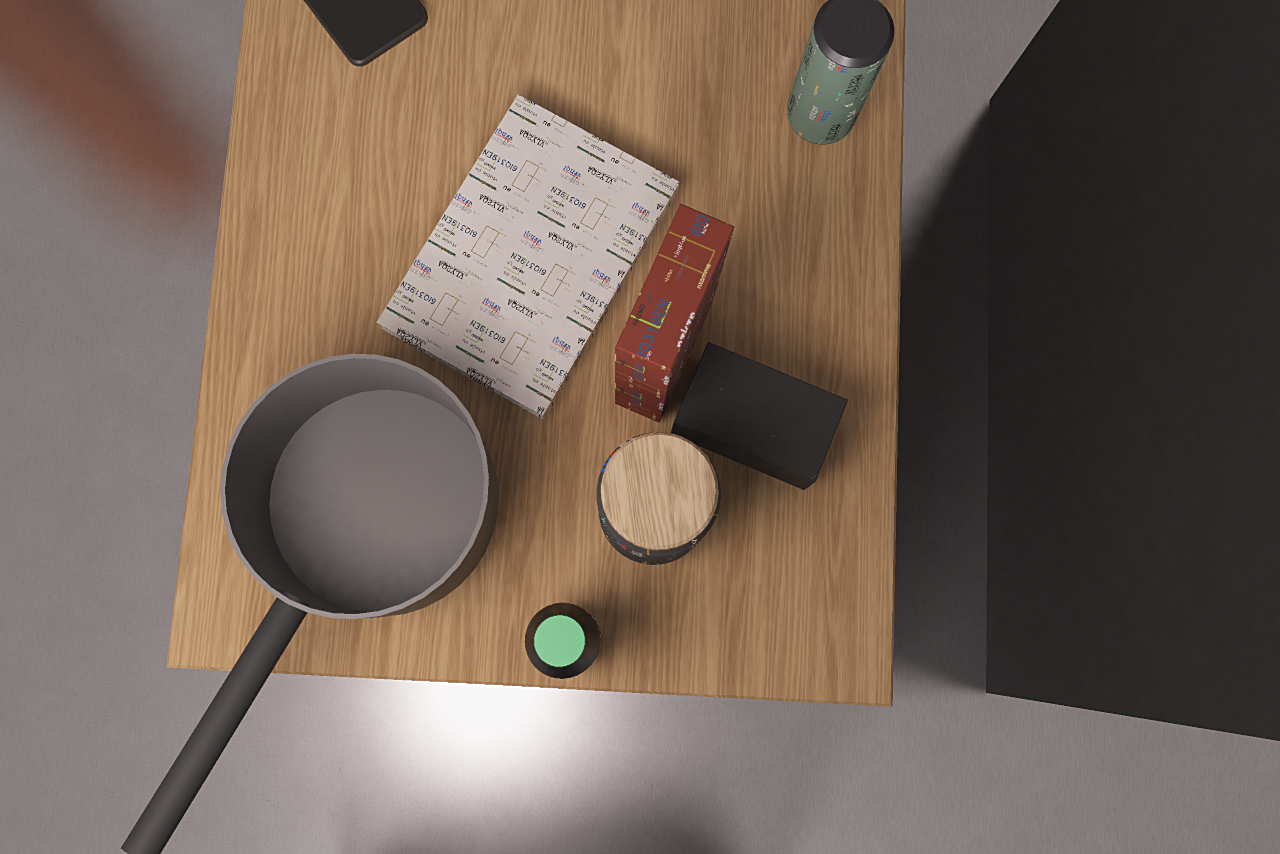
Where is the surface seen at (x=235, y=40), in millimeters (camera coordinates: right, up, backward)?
(-563, 538, -1680)

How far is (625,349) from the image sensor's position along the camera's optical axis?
0.70 m

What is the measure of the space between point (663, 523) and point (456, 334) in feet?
0.76

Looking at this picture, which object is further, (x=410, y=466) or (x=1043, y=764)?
(x=1043, y=764)

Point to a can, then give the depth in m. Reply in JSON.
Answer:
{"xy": [839, 68], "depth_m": 0.790}

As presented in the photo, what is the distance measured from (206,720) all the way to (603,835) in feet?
2.88

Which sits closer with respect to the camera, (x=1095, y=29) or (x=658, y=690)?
(x=658, y=690)

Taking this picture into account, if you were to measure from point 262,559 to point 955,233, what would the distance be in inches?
45.32

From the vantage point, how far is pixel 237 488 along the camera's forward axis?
31.05 inches

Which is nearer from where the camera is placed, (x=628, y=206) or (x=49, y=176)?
(x=628, y=206)

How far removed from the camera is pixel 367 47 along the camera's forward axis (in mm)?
910

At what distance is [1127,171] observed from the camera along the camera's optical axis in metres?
1.20

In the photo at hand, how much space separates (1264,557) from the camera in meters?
0.90

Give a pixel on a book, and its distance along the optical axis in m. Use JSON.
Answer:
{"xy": [529, 256], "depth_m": 0.875}

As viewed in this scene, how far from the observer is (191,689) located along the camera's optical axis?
1.53 m

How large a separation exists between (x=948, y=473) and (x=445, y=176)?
3.028 ft

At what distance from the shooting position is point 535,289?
2.856ft

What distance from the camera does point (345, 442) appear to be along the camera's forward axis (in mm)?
864

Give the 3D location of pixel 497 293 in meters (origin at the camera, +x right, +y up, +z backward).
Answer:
(-0.103, 0.096, -0.869)
